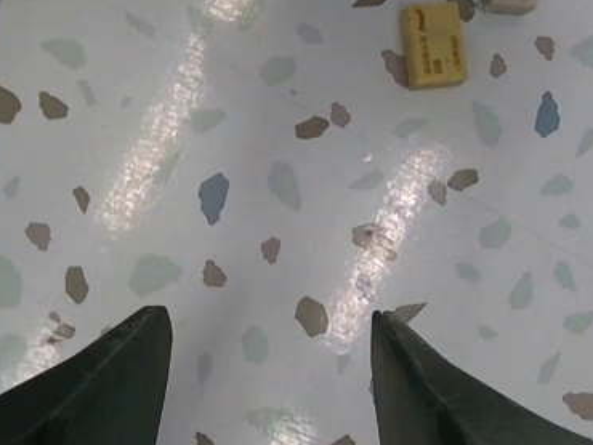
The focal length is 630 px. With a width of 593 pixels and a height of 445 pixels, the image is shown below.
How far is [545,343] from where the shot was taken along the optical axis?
26.2 cm

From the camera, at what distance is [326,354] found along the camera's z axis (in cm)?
24.8

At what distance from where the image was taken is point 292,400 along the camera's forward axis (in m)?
0.245

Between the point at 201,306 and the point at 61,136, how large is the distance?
0.273 feet

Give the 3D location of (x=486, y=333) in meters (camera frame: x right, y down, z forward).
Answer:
(0.079, 0.046, 0.258)

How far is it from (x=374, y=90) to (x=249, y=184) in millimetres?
65

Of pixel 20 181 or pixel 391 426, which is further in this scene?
pixel 20 181

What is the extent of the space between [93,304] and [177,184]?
55 millimetres

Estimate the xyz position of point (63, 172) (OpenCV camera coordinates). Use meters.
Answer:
(-0.088, -0.019, 0.236)

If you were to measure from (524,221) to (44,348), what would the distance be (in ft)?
0.651

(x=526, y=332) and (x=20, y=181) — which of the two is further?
(x=526, y=332)

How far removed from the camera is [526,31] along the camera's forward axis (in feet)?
0.876

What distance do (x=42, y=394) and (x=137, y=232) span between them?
5.94 inches

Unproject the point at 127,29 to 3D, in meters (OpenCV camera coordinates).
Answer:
(-0.065, -0.075, 0.242)

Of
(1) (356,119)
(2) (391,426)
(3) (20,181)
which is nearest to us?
(2) (391,426)

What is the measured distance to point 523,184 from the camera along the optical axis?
264 millimetres

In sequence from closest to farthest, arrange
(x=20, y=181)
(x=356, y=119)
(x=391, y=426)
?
(x=391, y=426), (x=20, y=181), (x=356, y=119)

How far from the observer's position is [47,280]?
233 millimetres

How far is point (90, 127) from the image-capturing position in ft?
0.781

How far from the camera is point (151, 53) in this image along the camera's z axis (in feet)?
0.797

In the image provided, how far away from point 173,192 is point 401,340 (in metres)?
0.144

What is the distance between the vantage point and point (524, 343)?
26.1 centimetres

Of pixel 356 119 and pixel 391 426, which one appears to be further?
pixel 356 119
